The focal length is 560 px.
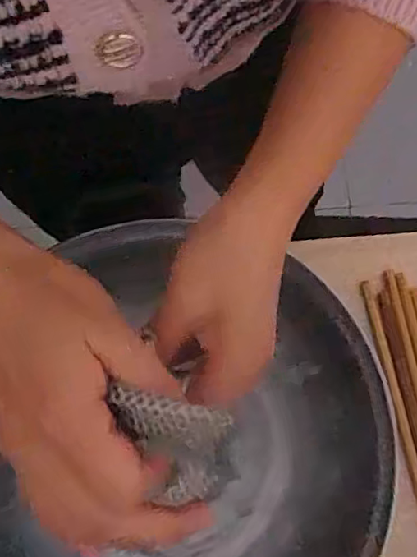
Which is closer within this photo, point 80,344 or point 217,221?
point 80,344

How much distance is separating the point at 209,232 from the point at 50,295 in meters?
0.074

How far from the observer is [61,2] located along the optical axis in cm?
20.8

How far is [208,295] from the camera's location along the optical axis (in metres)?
0.257

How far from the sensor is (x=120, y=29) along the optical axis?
8.68 inches

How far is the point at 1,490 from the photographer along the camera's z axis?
1.210ft

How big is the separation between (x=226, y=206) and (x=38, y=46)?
101 mm

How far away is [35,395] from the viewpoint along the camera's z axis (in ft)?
0.705

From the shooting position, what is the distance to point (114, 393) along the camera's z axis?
0.222 metres

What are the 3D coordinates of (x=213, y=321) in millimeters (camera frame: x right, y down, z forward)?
(3, 19, 256)

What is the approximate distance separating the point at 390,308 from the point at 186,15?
26.7 centimetres

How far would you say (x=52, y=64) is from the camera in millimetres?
215

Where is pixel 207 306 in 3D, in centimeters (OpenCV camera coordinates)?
(0.0, 1.2, 25.6)

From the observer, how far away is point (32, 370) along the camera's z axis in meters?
0.217

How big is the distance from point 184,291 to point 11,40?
122mm

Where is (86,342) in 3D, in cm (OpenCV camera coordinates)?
(-4.5, 2.4, 22.0)

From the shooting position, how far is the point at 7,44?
0.198 metres

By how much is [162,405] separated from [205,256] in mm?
74
